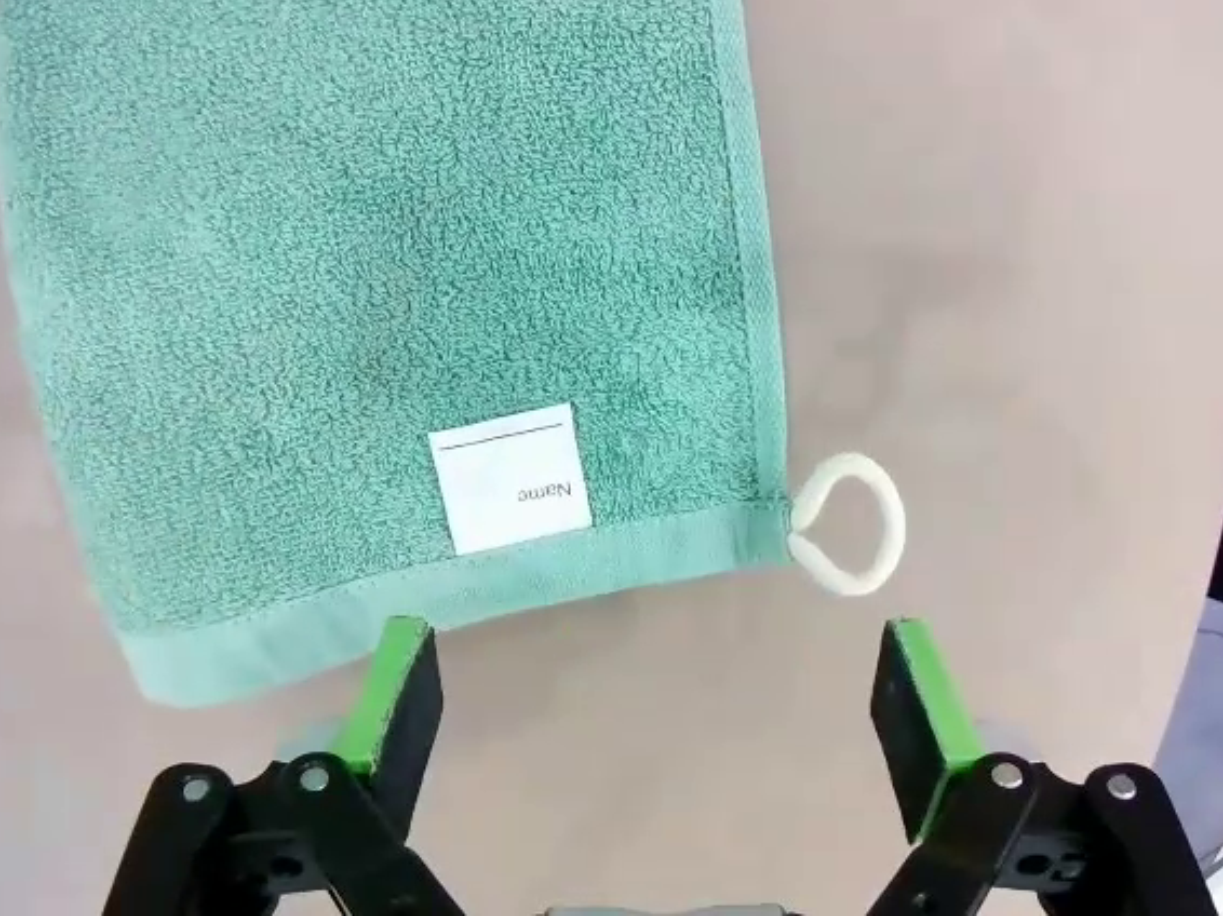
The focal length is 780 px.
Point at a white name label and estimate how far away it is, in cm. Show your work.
Pixel: (508, 478)
Edge pixels: (440, 495), (580, 464)
Span in pixels = sqrt((580 - 440)^2 + (495 - 464)^2) = 143 px
True span: about 3.3 cm
Depth = focal length * true span / span in pixels = 780 * 3.3 / 143 = 18.0 cm
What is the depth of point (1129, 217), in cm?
19.9
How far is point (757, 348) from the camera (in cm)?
18.2
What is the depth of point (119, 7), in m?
0.126
